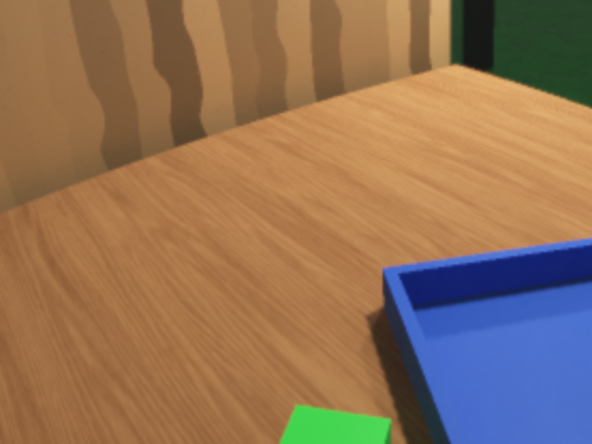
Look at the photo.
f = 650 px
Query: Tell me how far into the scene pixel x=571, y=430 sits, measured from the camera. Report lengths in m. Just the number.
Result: 0.267
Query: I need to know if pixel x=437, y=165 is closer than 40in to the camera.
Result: yes
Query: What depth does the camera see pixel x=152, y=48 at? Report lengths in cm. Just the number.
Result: 58.5
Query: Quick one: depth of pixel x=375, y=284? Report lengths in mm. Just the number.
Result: 388
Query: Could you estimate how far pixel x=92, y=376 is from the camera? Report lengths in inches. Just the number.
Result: 13.4
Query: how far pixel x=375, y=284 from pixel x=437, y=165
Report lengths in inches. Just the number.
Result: 6.9
